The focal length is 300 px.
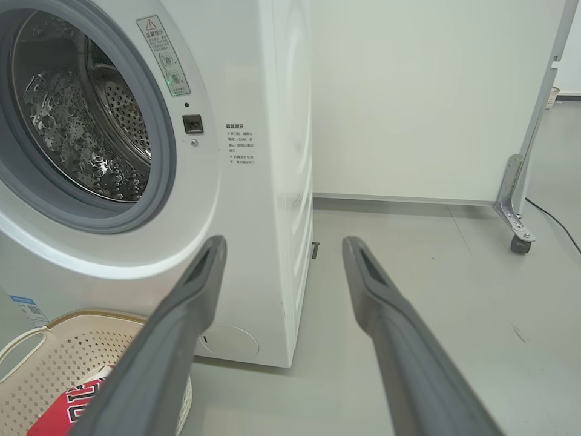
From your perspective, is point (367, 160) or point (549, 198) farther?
point (549, 198)

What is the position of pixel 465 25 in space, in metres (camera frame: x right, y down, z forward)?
(0.395, -0.436, 0.712)

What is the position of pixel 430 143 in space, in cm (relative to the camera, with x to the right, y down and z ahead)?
(38.4, -20.7, 85.6)

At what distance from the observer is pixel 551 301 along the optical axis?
68.5cm

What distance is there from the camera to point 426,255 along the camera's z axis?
0.83m

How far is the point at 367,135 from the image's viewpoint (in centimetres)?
87.1

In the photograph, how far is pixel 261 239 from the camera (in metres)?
0.38

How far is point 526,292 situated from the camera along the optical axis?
27.99 inches

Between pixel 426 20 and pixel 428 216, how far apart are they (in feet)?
1.80

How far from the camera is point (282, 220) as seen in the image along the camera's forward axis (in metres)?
0.39

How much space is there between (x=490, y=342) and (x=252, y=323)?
488 millimetres

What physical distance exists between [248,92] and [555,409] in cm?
67.7

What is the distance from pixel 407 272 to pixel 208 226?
0.59 m

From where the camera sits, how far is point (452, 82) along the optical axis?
773 mm

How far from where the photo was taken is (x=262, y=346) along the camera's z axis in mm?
492

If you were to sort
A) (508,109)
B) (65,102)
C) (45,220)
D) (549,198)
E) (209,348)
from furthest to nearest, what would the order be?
(549,198) > (508,109) > (65,102) > (209,348) > (45,220)

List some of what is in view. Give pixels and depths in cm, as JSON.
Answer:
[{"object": "metal leg", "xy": [515, 182], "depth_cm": 88.0}, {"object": "black caster", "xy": [518, 244], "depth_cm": 81.6}]

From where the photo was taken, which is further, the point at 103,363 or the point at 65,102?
the point at 65,102
